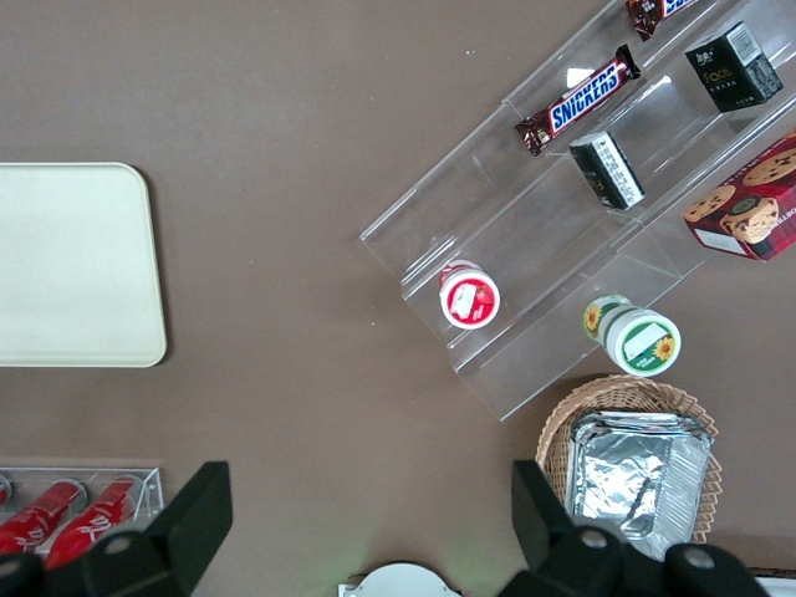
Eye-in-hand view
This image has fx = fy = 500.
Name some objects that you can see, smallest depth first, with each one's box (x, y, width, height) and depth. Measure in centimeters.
green and white jar: [583, 295, 99, 82]; 37.5 cm
red and white jar: [439, 260, 61, 70]; 41.0 cm
small black box: [570, 132, 74, 77]; 42.1 cm
chocolate bar: [515, 45, 126, 110]; 49.5 cm
silver foil package: [566, 412, 147, 149]; 58.9 cm
clear acrylic display rack: [361, 0, 435, 419]; 59.3 cm
wicker basket: [536, 376, 185, 168]; 63.0 cm

